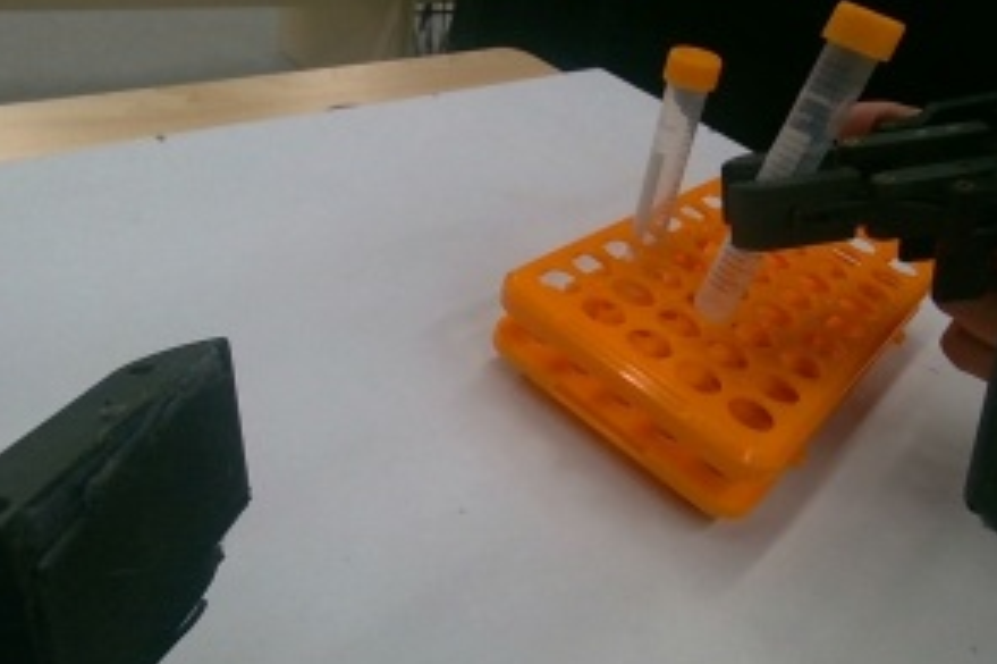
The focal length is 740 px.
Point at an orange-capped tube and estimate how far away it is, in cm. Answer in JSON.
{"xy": [695, 66], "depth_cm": 28.7}
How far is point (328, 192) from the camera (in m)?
0.40
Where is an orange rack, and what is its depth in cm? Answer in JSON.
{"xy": [709, 396], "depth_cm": 26.1}
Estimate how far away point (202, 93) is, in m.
0.50
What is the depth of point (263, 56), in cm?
215.6
